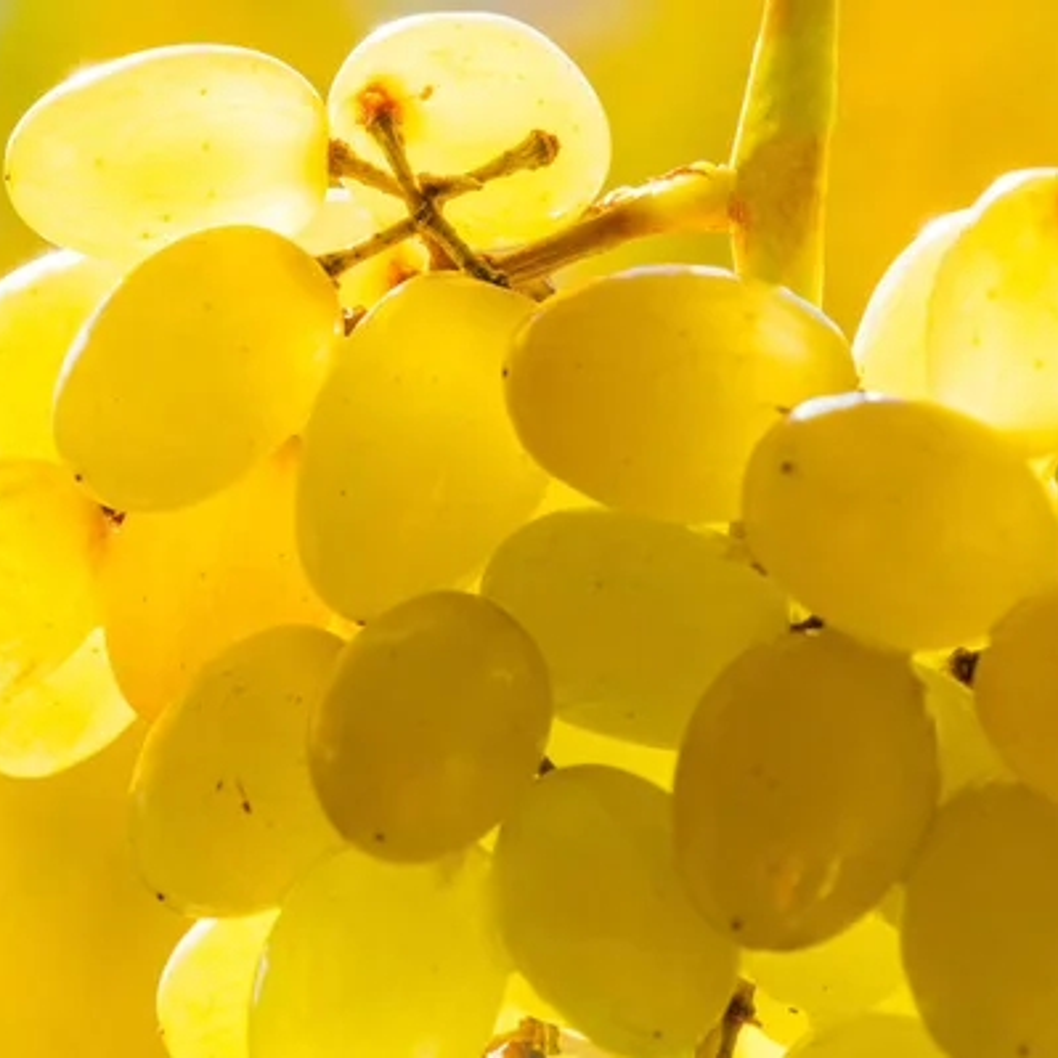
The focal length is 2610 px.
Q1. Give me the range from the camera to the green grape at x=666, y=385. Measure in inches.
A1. 6.9 in

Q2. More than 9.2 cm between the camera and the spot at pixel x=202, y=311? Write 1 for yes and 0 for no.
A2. 1

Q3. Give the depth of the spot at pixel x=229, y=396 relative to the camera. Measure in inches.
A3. 7.7 in

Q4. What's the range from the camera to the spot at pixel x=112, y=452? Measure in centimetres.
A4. 19.5 cm

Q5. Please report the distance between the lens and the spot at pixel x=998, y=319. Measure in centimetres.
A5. 18.8 cm

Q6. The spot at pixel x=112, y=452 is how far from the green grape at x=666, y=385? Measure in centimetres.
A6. 4.4 cm

